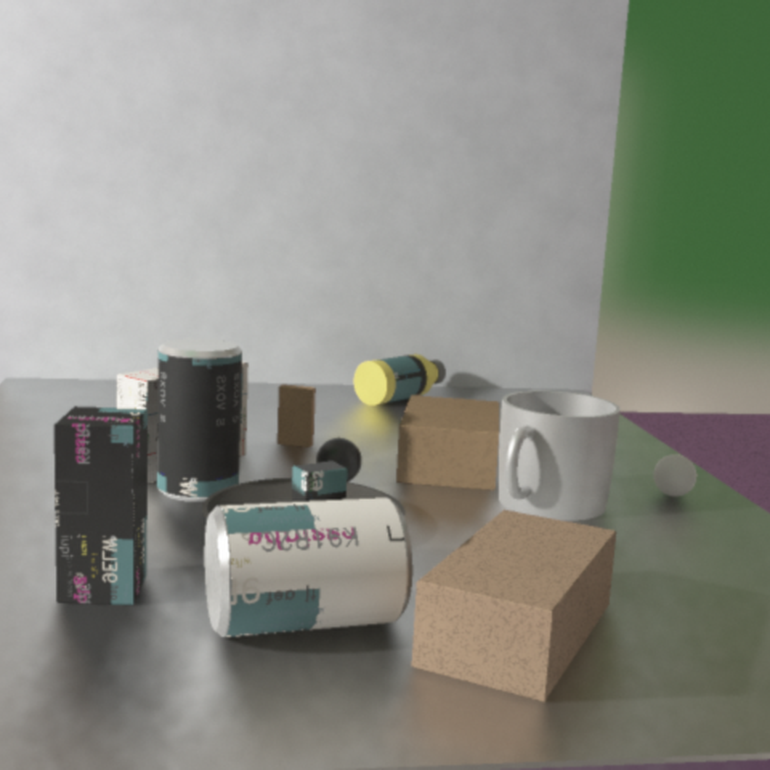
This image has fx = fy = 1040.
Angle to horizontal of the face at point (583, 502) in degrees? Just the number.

85

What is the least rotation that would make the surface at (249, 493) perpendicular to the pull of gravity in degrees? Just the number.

26

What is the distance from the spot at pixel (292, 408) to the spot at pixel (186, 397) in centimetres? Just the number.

20.2

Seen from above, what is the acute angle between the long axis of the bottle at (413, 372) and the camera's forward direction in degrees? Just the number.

41

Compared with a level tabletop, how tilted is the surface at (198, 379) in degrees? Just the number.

90

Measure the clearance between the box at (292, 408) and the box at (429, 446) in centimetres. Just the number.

9.1

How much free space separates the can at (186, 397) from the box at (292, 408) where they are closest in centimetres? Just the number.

12.8

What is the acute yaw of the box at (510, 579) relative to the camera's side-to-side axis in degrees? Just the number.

65

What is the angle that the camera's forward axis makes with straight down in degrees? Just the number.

78

